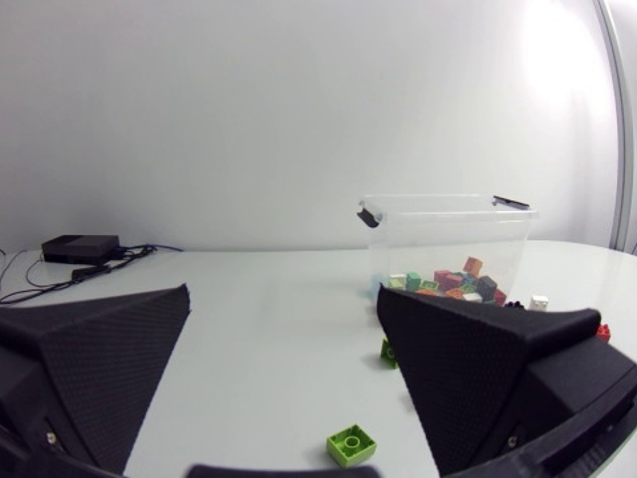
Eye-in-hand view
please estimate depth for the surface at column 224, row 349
37.6 centimetres
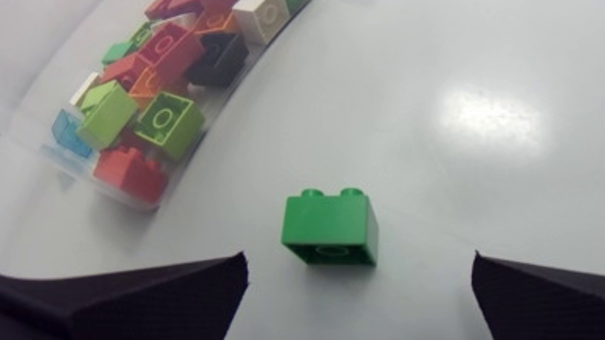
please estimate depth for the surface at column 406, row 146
16.7 centimetres
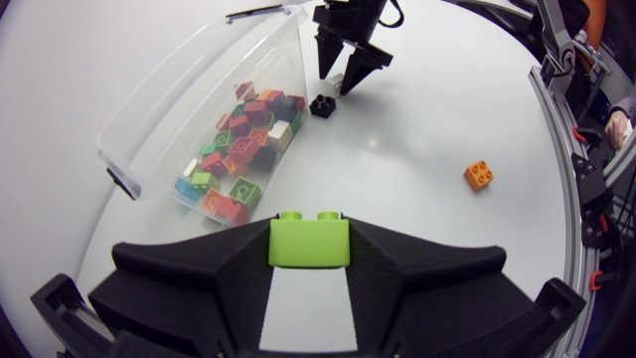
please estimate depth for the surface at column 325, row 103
35.2 centimetres
